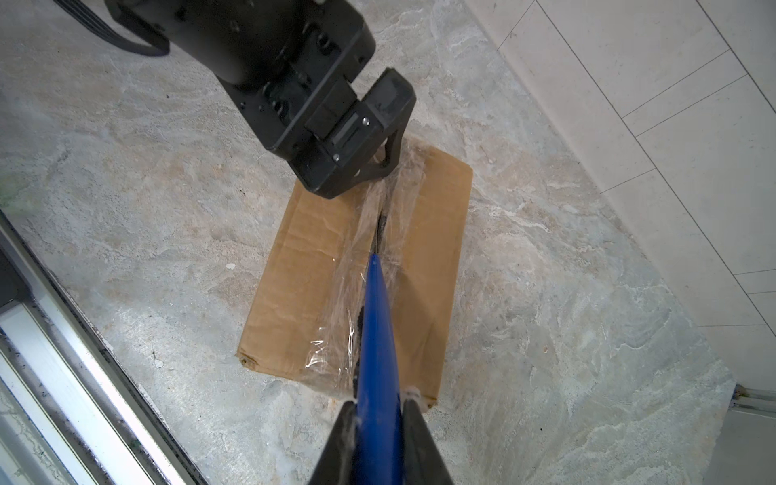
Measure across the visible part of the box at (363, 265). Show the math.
Actual span ≈ 12.9 cm
Edge pixels: (270, 251), (455, 280)
Span in the image = √((455 - 270)² + (280 - 251)²) = 187 px
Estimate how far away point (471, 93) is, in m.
0.468
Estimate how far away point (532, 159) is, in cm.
47.8
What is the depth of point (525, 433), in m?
0.368
